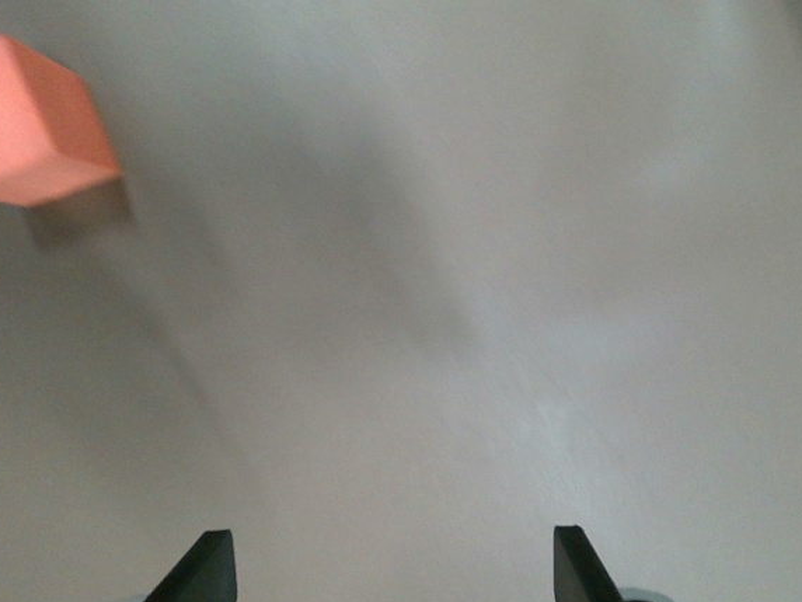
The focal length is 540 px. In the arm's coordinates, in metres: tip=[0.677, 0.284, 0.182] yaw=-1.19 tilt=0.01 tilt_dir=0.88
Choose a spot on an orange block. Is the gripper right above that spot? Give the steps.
Orange block: at (45, 150)
Going straight down, the gripper lands at: (413, 406)
Gap right in the image ≈ -0.168 m
Gap up in the image ≈ 0.140 m
Image right, in the arm's axes = (cos(yaw), sin(yaw)) = (cos(-1.19), sin(-1.19)) = (0.372, -0.928)
Image up, in the arm's axes = (-sin(yaw), cos(yaw)) = (0.928, 0.372)
Move = gap right × image right + gap up × image up = -0.168 × (0.372, -0.928) + 0.140 × (0.928, 0.372) = (0.067, 0.208) m
Goal = tip + move = (0.677, 0.284) + (0.067, 0.208) = (0.744, 0.492) m
Length of the move = √(0.067² + 0.208²) = 0.219 m
Lined up (within 0.02 m)? 0.219 ≥ 0.02, so no
